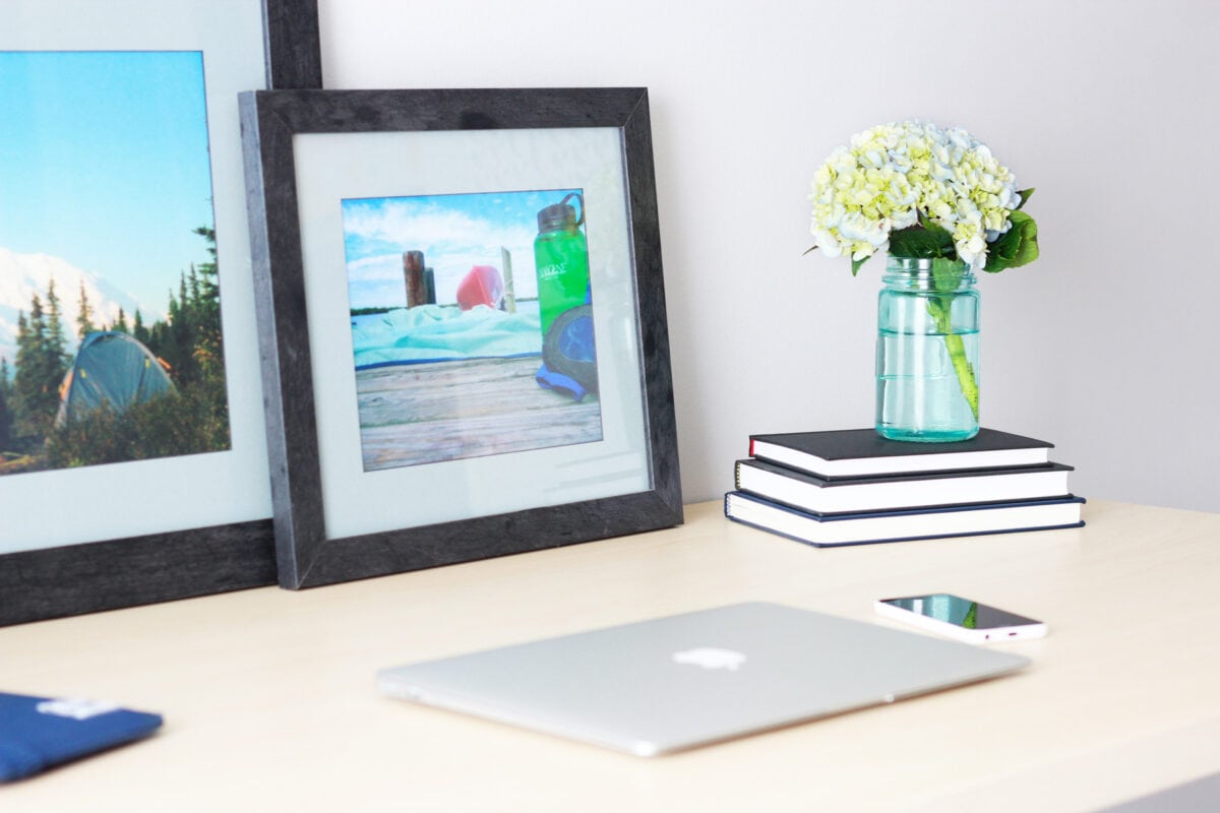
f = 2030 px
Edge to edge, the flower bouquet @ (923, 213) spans fifteen centimetres.
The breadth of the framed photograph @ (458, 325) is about thirty-three centimetres.
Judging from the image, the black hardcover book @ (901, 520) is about twenty-five centimetres long.
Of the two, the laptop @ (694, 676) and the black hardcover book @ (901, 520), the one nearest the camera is the laptop.
